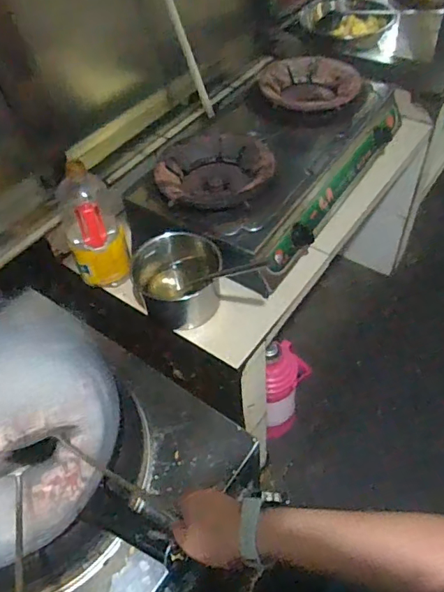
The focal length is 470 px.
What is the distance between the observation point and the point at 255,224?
95.2 centimetres

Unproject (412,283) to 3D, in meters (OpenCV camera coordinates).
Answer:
(0.687, -0.046, 1.705)

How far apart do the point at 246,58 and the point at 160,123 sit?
0.379 m

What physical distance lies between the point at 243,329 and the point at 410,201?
91.9cm

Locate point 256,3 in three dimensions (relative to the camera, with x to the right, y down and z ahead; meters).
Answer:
(0.099, -0.835, 1.352)

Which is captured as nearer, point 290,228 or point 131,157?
point 290,228

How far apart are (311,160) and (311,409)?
0.914 meters

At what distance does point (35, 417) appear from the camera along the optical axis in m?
0.720

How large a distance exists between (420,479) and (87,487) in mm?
1086

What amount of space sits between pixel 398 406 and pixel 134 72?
121.1 centimetres

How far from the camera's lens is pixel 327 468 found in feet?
5.111

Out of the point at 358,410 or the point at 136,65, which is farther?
the point at 358,410

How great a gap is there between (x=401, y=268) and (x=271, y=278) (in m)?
0.969

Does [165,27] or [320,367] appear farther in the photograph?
[320,367]

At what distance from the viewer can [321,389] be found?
163.6cm

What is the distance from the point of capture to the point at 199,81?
4.025ft

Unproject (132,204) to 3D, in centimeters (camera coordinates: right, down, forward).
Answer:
(-19.5, -20.1, 103.9)

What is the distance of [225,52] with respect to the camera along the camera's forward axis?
1.438 metres

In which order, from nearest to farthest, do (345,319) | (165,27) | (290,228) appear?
1. (290,228)
2. (165,27)
3. (345,319)

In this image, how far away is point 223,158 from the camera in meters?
1.063

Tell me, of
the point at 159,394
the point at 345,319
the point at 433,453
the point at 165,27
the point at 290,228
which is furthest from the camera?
the point at 345,319

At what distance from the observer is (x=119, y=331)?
44.88 inches

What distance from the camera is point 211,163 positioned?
106.7 centimetres
